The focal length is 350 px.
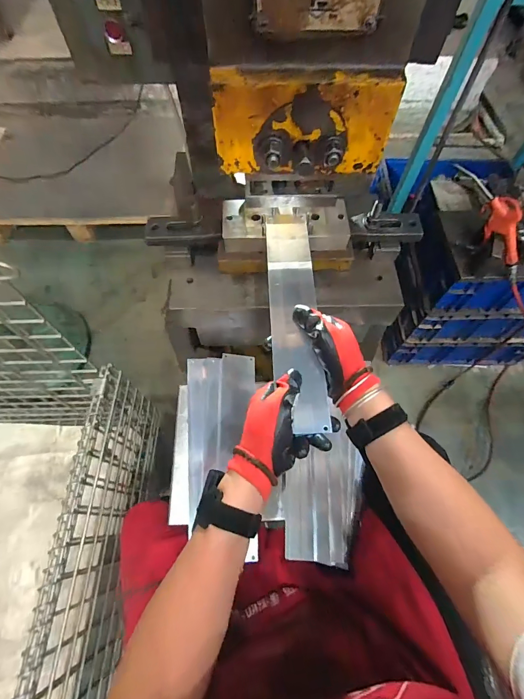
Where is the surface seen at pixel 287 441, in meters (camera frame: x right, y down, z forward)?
(0.027, 0.097, 0.368)

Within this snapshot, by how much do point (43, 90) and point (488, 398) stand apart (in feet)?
6.960

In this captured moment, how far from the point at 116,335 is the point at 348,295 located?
0.943m

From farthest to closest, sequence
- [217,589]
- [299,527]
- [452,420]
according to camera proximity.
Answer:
[452,420], [299,527], [217,589]

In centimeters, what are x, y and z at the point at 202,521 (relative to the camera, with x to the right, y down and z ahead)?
(-5.6, 16.4, 33.5)

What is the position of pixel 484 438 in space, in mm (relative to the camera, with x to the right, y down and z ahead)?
(710, 285, 1114)

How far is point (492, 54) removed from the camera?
50.74 inches

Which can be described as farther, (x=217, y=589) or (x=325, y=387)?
(x=325, y=387)

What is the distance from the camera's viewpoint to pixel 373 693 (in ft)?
0.849

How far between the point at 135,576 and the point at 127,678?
0.250m

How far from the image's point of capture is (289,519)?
52.1cm

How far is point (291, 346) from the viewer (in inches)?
17.29

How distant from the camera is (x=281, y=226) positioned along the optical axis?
52.0cm

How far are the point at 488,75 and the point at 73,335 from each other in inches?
74.61

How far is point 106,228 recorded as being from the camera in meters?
1.410

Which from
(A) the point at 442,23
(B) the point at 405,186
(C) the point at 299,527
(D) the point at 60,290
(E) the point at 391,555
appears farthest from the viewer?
(D) the point at 60,290

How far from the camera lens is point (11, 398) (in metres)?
0.841

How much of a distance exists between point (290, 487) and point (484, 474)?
861mm

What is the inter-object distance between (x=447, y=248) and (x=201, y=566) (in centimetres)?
81.5

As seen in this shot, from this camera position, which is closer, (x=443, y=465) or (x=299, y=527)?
(x=443, y=465)

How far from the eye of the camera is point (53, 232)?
1336mm

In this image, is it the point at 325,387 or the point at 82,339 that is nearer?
the point at 325,387

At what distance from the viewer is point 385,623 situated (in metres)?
0.400
